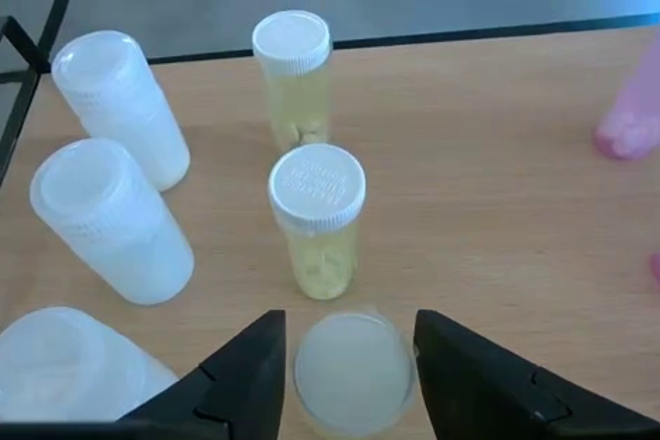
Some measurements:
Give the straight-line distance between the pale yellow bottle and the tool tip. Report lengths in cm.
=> 1.4 cm.
